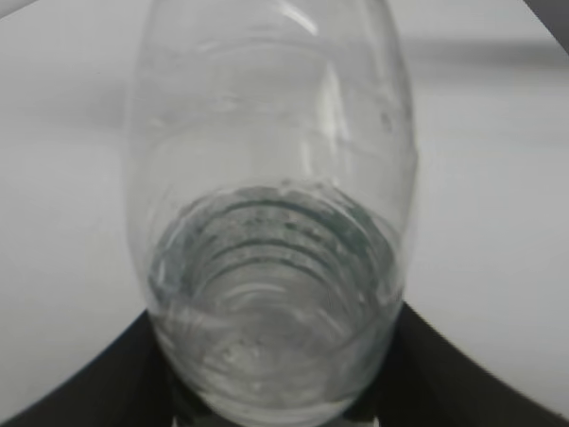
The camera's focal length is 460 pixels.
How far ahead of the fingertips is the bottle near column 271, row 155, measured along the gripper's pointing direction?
7.1 inches in the pointing direction.
